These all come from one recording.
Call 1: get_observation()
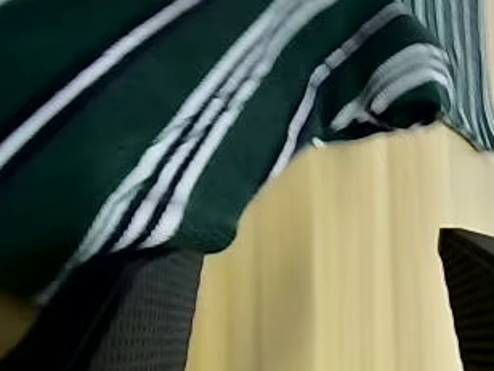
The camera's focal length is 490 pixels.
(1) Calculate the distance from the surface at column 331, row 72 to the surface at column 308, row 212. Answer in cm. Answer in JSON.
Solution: {"value_cm": 4.2}
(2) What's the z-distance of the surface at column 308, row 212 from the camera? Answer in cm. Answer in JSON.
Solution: {"value_cm": 14.4}
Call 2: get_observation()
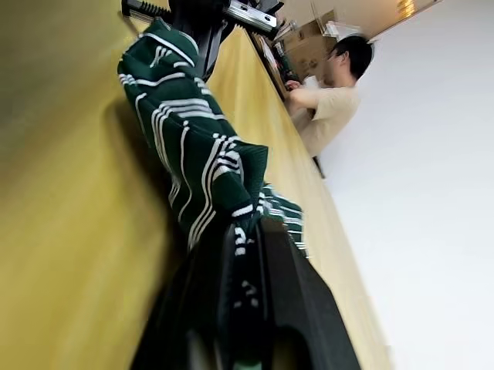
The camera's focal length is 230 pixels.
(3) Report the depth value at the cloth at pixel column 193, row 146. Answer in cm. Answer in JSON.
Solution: {"value_cm": 10.3}
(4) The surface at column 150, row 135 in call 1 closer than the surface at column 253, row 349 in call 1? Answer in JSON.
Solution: {"value": true}
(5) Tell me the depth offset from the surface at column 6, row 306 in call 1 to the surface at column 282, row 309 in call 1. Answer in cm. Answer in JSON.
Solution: {"value_cm": 4.8}
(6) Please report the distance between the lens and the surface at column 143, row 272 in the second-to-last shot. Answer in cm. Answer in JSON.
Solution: {"value_cm": 7.3}
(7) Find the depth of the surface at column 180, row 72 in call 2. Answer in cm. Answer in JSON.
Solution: {"value_cm": 13.0}
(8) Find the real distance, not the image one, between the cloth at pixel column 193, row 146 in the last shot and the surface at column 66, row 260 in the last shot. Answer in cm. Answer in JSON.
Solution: {"value_cm": 7.1}
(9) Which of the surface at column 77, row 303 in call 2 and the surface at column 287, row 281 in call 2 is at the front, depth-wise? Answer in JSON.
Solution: {"value": "surface at column 287, row 281 in call 2"}
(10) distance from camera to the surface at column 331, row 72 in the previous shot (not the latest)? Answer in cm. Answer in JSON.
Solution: {"value_cm": 14.1}
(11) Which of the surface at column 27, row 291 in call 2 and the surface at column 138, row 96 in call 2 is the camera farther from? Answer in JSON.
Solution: {"value": "surface at column 138, row 96 in call 2"}
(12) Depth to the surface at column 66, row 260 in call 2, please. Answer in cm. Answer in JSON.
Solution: {"value_cm": 9.7}
